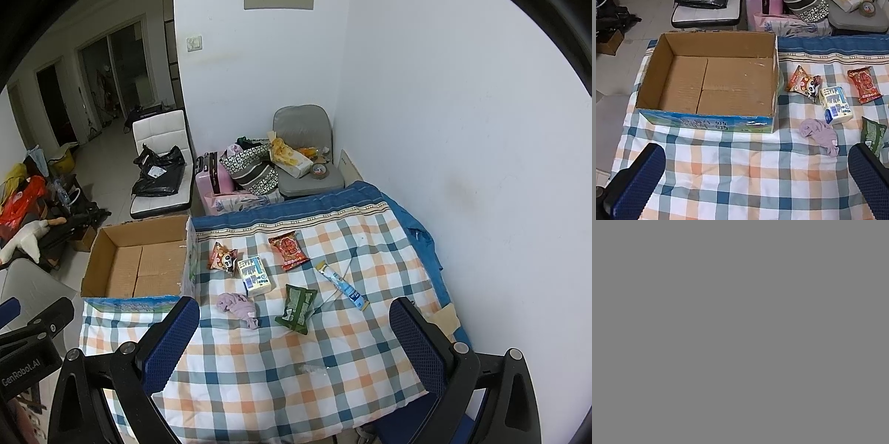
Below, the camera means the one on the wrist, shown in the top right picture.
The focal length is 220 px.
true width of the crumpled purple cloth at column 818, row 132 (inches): 2.2
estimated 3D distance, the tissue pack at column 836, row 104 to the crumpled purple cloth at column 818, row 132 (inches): 3.4
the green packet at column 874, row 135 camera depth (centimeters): 48.2
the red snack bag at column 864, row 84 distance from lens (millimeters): 572
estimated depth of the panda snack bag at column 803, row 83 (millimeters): 563
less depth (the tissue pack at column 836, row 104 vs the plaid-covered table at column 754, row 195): plaid-covered table
